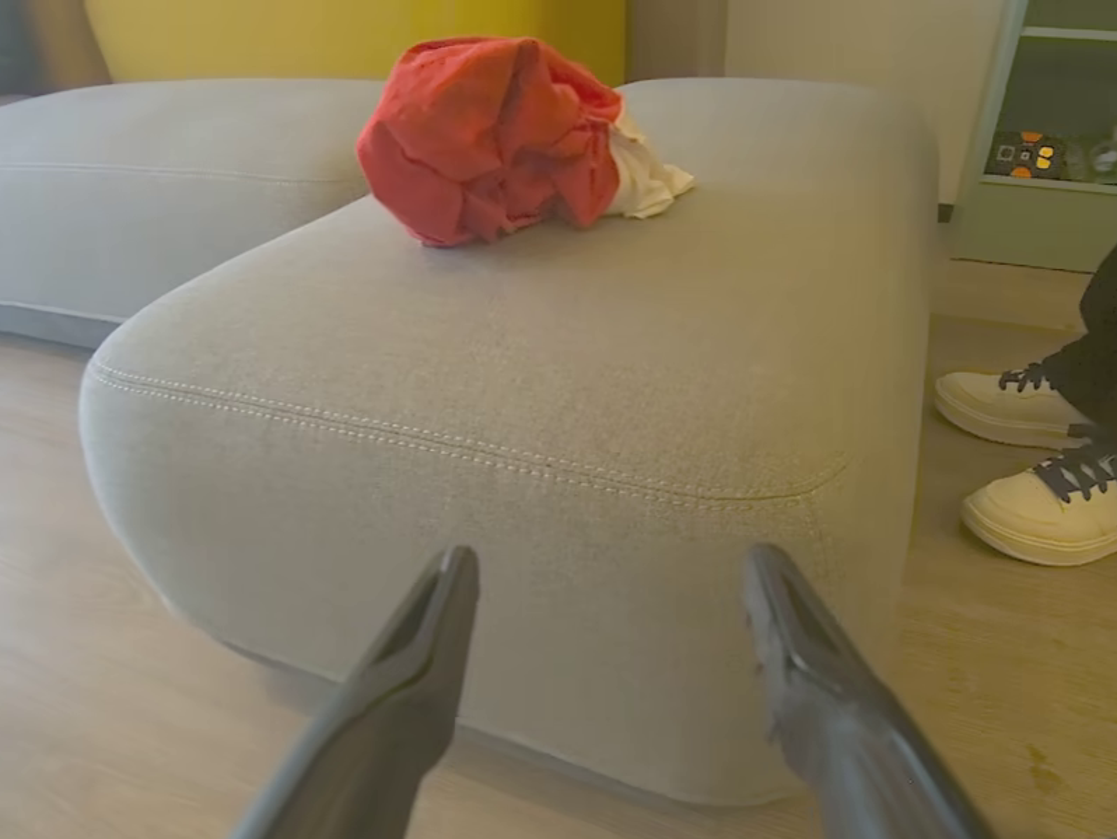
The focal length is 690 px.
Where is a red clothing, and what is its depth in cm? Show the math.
Location: (482, 149)
Opposite edges: (359, 142), (608, 142)
Size in pixels = 608 - 359 = 249 px
Real size: about 15.7 cm
Depth = focal length * real size / size in pixels = 690 * 15.7 / 249 = 43.5 cm
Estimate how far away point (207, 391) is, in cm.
41.4
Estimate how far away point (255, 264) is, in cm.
49.9
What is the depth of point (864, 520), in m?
0.35
